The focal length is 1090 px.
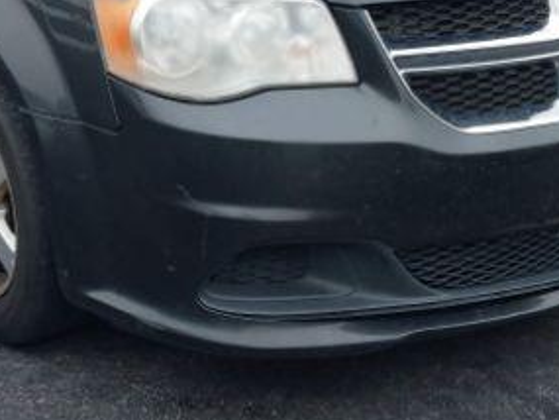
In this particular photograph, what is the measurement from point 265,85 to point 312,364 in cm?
82

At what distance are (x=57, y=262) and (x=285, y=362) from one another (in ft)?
2.06

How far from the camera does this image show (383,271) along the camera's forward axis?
2243mm

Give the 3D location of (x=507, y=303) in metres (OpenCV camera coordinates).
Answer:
(0.49, 0.20, 2.44)

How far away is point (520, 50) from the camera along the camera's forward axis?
2284 mm

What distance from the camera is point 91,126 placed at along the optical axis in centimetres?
215

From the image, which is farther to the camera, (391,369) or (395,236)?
(391,369)

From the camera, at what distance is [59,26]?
7.17 feet

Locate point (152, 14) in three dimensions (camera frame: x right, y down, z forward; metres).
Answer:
(-0.25, -0.38, 2.08)

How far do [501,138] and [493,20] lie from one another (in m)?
0.25

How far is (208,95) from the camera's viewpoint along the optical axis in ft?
6.79

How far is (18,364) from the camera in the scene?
2.58 m

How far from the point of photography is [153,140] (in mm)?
2069

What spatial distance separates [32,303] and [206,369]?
447mm

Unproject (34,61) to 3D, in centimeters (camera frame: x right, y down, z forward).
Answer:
(-52, -31, 224)

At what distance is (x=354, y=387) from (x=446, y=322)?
348 mm

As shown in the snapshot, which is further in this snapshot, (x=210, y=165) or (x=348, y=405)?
(x=348, y=405)

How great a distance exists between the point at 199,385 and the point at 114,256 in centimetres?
47

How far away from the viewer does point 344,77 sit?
83.7 inches

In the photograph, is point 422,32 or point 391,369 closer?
point 422,32

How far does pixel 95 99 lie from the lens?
6.99ft
